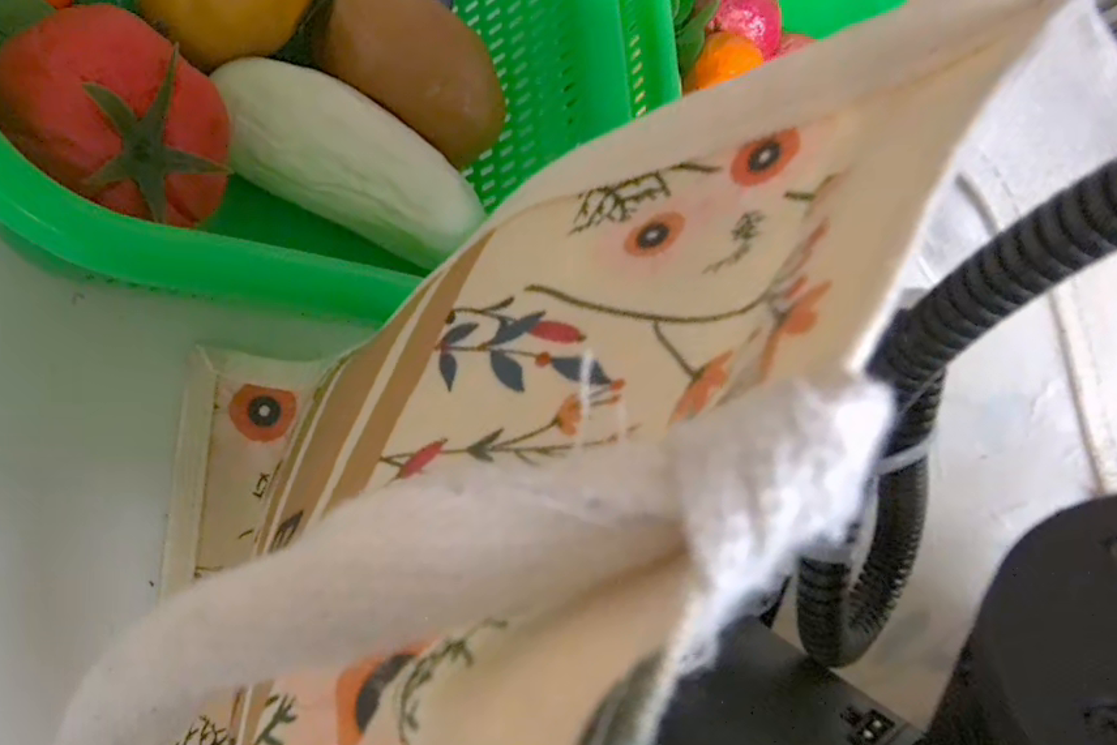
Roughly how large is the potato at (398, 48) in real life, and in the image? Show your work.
Real size ≈ 8.3 cm
Edges: (332, 0), (503, 125)
Size in the image = √((503 − 332)² + (125 − 0)²) = 212 px
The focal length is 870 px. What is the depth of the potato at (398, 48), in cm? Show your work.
Depth = focal length × real size / size in the image = 870 × 8.3 / 212 = 34.1 cm
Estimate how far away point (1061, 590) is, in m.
0.12
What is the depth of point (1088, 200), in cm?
9.4
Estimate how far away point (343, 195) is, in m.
0.34
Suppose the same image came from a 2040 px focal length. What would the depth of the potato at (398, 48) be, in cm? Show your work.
Depth = focal length × real size / size in the image = 2040 × 8.3 / 212 = 79.9 cm
